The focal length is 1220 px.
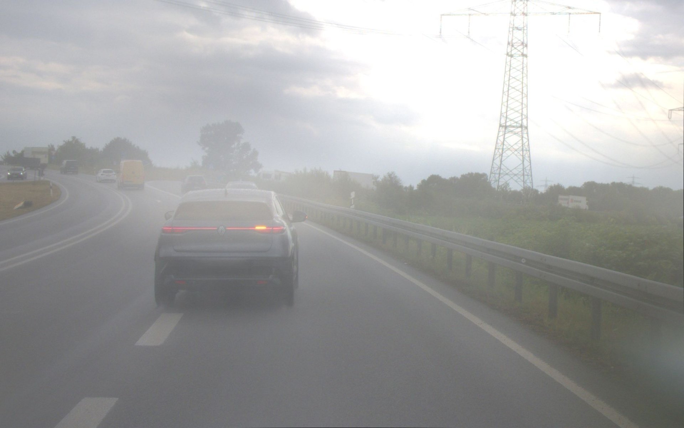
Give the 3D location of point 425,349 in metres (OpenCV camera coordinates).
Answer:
(0.83, 1.34, 11.78)

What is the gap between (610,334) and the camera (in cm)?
1315

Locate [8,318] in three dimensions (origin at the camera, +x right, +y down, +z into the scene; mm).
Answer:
(-3897, 1272, 14366)

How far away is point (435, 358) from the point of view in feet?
36.6

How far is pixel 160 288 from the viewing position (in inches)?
552

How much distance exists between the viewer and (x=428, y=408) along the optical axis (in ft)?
28.5

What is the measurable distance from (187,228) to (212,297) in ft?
2.76

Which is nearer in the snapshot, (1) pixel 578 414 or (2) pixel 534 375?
(1) pixel 578 414

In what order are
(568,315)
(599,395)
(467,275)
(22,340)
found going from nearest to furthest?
(599,395)
(22,340)
(568,315)
(467,275)

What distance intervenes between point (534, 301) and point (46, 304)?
6.55 metres

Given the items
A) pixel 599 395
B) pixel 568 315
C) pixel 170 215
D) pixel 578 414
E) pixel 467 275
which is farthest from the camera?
pixel 467 275

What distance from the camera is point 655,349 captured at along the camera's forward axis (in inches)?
485

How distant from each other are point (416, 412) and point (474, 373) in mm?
1762

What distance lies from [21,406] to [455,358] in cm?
412

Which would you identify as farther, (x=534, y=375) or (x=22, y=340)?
(x=22, y=340)

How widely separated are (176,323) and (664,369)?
586cm

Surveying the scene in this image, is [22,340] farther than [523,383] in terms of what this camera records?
Yes

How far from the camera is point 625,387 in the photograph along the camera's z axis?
9.68m

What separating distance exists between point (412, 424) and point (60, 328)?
259 inches

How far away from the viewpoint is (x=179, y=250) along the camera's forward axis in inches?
554

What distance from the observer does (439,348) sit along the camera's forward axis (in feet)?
39.1

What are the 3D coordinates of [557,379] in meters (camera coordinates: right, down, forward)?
(1.78, 1.37, 9.96)

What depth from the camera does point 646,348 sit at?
12314 millimetres
